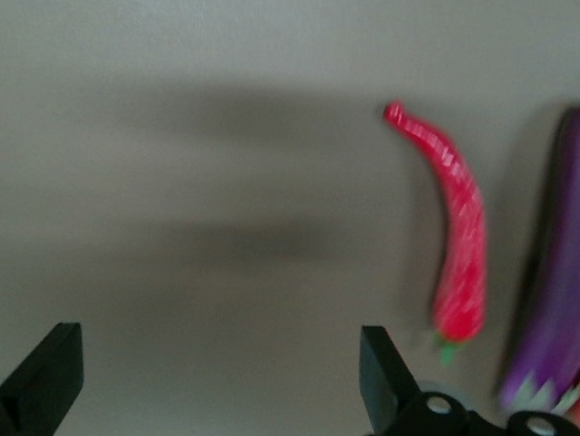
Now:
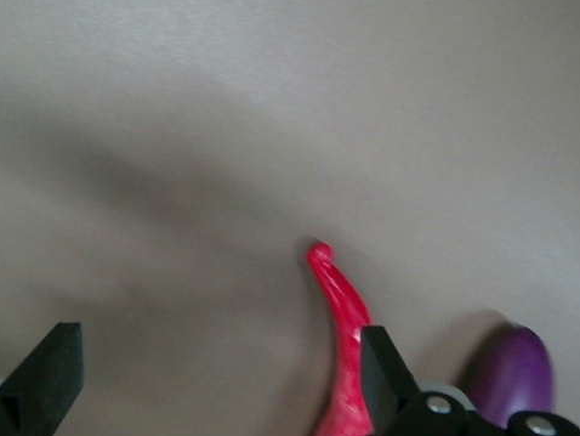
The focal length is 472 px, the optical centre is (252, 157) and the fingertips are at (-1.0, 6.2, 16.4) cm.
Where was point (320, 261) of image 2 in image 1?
[395, 116]
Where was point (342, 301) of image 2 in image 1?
[424, 140]
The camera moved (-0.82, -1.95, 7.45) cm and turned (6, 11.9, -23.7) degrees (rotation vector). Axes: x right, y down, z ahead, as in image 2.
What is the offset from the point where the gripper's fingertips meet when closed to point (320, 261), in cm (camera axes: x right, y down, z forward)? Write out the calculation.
Same point in image 1: (395, 116)
Lens distortion: small
Without the rotation = (395, 116) rotated by (-6, -11.9, 23.7) degrees = (290, 204)
Disparity in y = 204 - 261 = -57 px
Pixels from centre = 204 - 157 = 47 px
Depth = (focal length × move down - pixels from centre × move ahead) / disparity = (472 × (-1.95) - 47 × 7.45) / (-57) = (-920.4 - 350.15) / (-57) = -1270.55 / (-57) = 22.3 cm
Right of the camera = (x - centre x) × depth / focal length = (320 - 252) × 22.3 / 472 = 3.2 cm
Down from the camera = (y - centre y) × depth / focal length = (261 - 157) × 22.3 / 472 = 4.9 cm
Offset = (right, down, depth) - fingertips = (3.2, 4.9, 22.3) - (-1.0, 6.2, 16.4) = (4.2, -1.3, 5.9) cm
Would closing now pinch that exact spot? no
